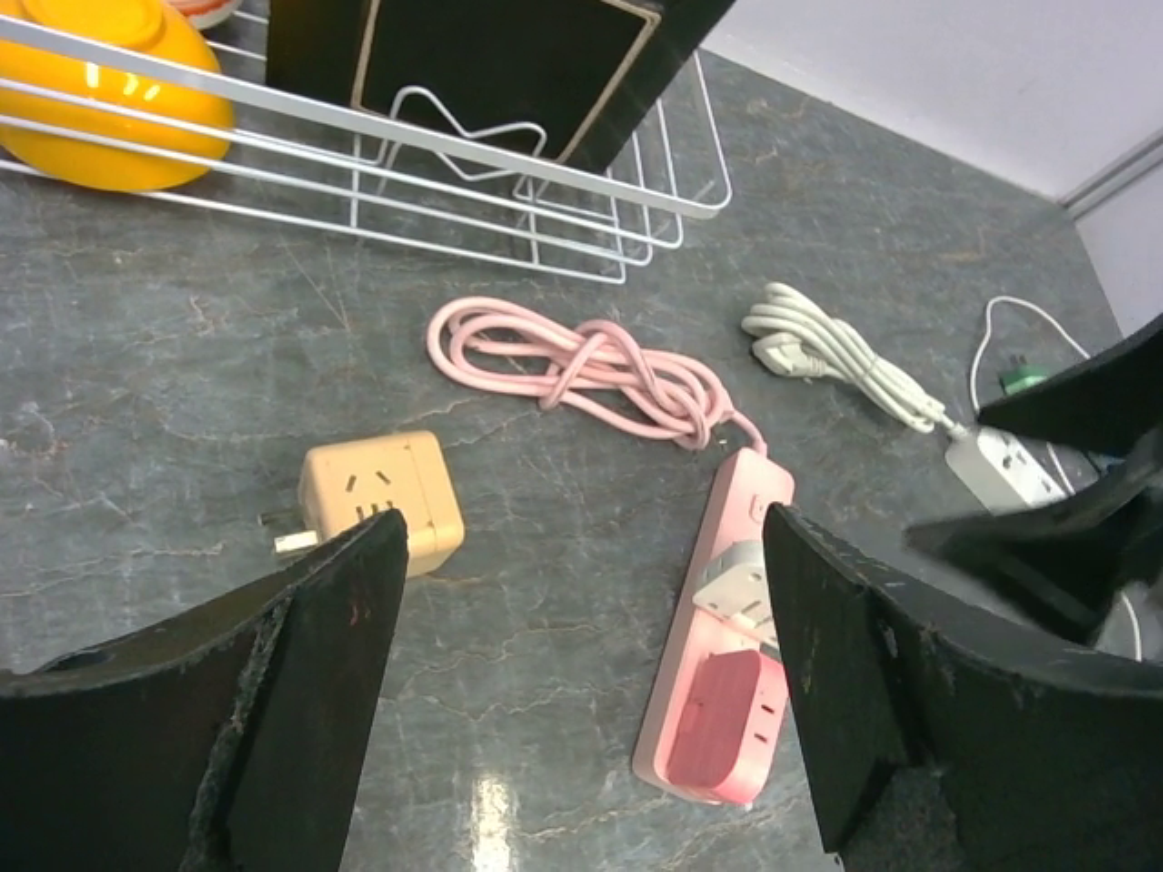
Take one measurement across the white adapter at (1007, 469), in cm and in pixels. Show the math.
Actual span ≈ 5.5 cm
Edges: (978, 496), (1028, 451)
Span in pixels = √((1028 − 978)² + (496 − 451)²) = 67 px
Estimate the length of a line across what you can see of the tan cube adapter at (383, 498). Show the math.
Actual span ≈ 6.8 cm
Edges: (301, 483), (458, 512)
Span in pixels = √((458 − 301)² + (512 − 483)²) = 160 px
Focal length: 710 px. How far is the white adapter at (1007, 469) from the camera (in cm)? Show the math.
Depth = focal length × actual span ÷ span in pixels = 710 × 5.5 ÷ 67 = 58.3 cm
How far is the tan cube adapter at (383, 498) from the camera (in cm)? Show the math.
Depth = focal length × actual span ÷ span in pixels = 710 × 6.8 ÷ 160 = 30.2 cm
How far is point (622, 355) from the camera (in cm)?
40.8
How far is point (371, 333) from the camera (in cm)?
39.4
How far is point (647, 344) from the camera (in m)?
0.48
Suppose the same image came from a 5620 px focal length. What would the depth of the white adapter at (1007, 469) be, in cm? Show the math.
Depth = focal length × actual span ÷ span in pixels = 5620 × 5.5 ÷ 67 = 461.3 cm
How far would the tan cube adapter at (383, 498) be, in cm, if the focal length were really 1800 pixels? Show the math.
Depth = focal length × actual span ÷ span in pixels = 1800 × 6.8 ÷ 160 = 76.5 cm
